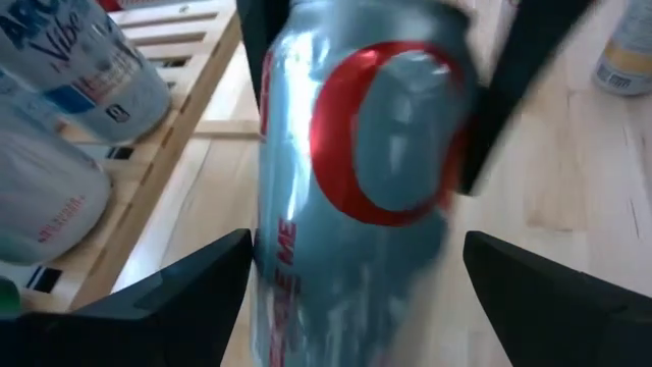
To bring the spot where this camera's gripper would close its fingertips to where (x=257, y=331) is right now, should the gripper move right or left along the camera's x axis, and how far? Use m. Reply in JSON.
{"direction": "left", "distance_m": 0.030}

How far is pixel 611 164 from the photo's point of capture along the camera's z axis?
28.9 cm

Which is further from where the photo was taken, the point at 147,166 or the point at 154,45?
the point at 154,45

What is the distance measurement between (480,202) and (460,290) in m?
0.084

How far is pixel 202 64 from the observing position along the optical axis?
0.758 ft

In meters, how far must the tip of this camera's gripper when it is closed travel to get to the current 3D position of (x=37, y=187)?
0.140

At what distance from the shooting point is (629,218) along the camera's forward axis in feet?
0.866

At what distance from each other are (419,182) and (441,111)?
0.055ft

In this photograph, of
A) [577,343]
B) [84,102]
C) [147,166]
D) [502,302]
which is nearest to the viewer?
[577,343]

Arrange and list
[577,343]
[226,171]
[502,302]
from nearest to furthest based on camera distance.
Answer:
[577,343] → [502,302] → [226,171]

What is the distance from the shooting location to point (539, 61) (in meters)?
0.071

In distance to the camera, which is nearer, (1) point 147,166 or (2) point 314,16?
(2) point 314,16

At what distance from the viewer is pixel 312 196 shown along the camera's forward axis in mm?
76

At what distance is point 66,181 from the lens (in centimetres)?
15.2

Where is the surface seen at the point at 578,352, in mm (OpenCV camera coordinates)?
(49, 32, 64)

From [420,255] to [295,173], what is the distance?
37 millimetres

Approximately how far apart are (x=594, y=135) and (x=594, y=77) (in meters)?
0.068

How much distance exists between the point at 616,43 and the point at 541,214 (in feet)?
0.560

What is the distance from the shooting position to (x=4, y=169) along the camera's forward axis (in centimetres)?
12.9

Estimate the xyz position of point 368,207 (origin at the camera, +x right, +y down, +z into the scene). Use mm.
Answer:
(9, 5, 75)

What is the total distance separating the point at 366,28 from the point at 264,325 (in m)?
0.078

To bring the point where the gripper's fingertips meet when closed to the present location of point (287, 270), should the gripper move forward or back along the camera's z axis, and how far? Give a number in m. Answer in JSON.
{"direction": "back", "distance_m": 0.029}

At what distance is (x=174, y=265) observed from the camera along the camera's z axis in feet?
0.251

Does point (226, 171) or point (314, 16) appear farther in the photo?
point (226, 171)

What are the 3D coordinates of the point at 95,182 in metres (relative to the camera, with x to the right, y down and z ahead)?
(-0.119, -0.002, 0.166)

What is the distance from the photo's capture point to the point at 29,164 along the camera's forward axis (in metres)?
0.136

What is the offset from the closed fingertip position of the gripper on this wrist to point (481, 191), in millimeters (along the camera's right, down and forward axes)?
(132, -15, 198)
